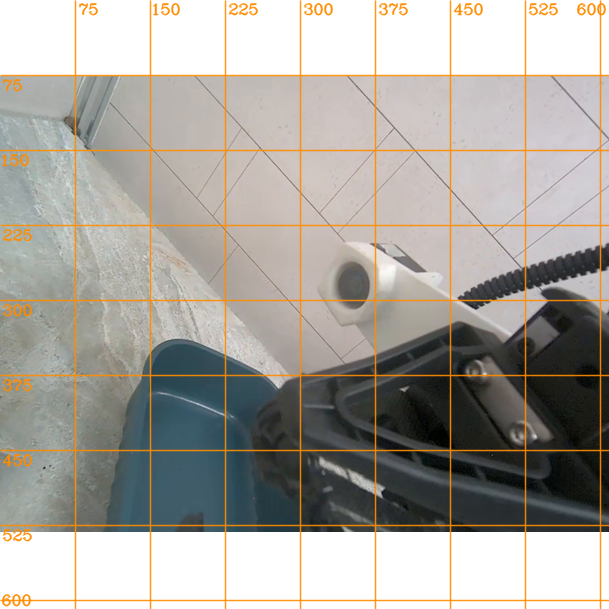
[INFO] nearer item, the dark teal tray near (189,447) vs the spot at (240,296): the dark teal tray near (189,447)
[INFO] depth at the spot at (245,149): 0.529 meters
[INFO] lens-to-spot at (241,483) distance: 0.340 meters
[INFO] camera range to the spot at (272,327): 0.597 meters
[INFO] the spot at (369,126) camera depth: 0.486 meters
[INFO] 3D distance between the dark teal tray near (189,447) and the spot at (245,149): 0.396 meters
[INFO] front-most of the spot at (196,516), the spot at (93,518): the spot at (196,516)
